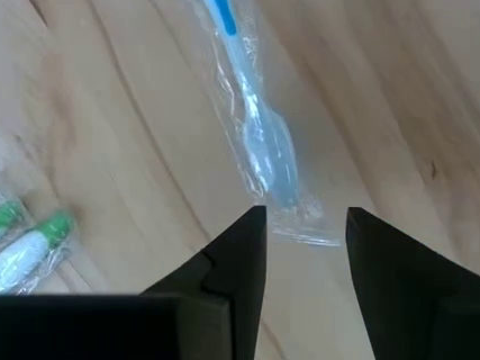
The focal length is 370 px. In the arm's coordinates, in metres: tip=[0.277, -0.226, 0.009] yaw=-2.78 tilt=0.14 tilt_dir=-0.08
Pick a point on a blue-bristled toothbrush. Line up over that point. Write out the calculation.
Blue-bristled toothbrush: pixel (265, 133)
Where the gripper would land: (310, 195)
Error right in the picture ≈ -0.015 m
Error up in the picture ≈ 0.023 m
Picture right, in the arm's axes = (cos(yaw), sin(yaw)) = (cos(-2.78), sin(-2.78)) = (-0.935, -0.354)
Picture up, in the arm's axes = (-sin(yaw), cos(yaw)) = (0.354, -0.935)
Move = error right * picture right + error up * picture up = -0.015 * (-0.935, -0.354) + 0.023 * (0.354, -0.935) = (0.022, -0.016) m
Goal = tip + move = (0.277, -0.226) + (0.022, -0.016) = (0.299, -0.242) m
Length of the move = sqrt(0.022^2 + (-0.016)^2) = 0.027 m
Lined up to begin with (within 0.02 m)? 0.027 >= 0.02, so no
